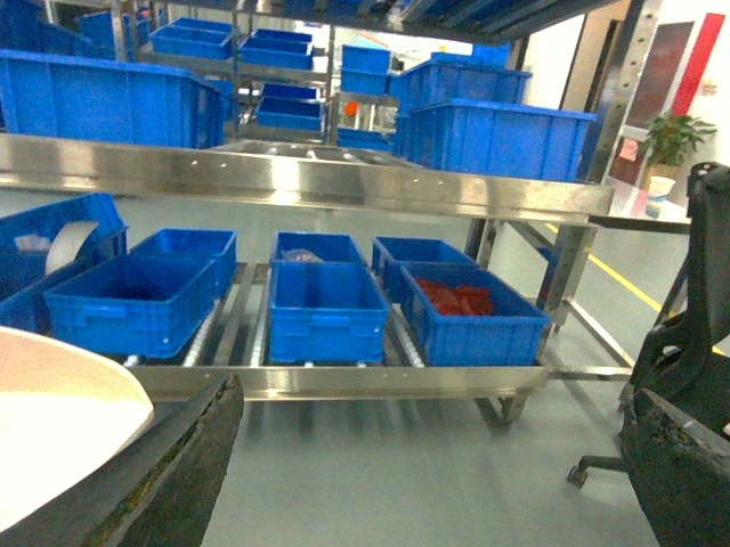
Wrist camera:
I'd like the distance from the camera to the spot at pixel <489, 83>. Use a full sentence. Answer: The distance between the lens and the spot at pixel <489, 83> is 1.50 m.
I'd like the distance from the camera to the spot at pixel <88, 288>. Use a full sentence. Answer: The distance between the lens and the spot at pixel <88, 288> is 1.35 m.
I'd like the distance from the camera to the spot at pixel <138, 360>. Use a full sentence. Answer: The distance between the lens and the spot at pixel <138, 360> is 1.24 m.
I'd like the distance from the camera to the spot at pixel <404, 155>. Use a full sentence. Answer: The distance between the lens and the spot at pixel <404, 155> is 1.54 m.
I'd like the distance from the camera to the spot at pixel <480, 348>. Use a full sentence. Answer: The distance between the lens and the spot at pixel <480, 348> is 1.31 m.
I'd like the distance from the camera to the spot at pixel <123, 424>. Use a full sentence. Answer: The distance between the lens and the spot at pixel <123, 424> is 0.28 m.
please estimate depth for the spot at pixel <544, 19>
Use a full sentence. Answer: The camera is separated from the spot at pixel <544, 19> by 1.44 m.
